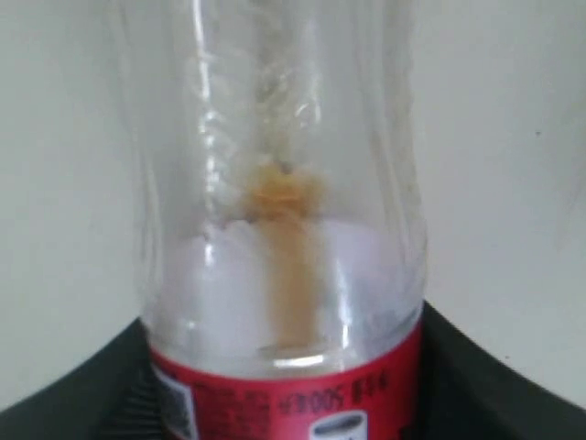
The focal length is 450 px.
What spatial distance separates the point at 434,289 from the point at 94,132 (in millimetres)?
109

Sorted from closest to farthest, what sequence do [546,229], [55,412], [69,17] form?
1. [55,412]
2. [69,17]
3. [546,229]

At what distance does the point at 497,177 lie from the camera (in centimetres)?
12.8

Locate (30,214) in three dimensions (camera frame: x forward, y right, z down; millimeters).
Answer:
(130, -74, 4)

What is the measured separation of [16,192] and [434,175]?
0.117 m

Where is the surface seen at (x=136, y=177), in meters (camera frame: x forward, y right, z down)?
(0.127, -0.043, -0.007)

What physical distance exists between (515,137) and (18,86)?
13.2 cm

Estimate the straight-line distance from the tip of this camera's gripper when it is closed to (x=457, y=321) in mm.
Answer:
59

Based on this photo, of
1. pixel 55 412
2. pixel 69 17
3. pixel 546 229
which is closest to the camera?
pixel 55 412

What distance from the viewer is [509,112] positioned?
0.121 m

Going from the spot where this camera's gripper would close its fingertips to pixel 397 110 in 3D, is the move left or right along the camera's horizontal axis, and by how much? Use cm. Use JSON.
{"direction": "right", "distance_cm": 2.9}

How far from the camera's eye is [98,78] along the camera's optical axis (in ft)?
0.383

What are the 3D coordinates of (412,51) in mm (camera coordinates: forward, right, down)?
(115, 31, -38)

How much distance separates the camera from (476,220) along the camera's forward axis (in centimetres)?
13.2

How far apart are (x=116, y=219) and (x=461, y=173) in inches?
3.89

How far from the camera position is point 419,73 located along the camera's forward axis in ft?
0.384

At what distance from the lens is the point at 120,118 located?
0.121 meters

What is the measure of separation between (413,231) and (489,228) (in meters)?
0.022

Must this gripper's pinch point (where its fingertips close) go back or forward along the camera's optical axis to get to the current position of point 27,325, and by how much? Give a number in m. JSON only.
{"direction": "forward", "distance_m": 0.024}

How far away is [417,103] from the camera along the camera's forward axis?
0.120 meters

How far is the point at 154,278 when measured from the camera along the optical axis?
135mm

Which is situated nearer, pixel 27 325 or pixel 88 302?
pixel 88 302

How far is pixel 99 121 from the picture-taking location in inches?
4.75

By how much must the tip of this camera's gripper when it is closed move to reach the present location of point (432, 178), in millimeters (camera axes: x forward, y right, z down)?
(7, 40, -38)

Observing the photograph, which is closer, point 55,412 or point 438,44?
point 55,412

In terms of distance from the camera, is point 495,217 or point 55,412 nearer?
point 55,412

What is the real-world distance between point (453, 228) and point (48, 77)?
0.118 metres
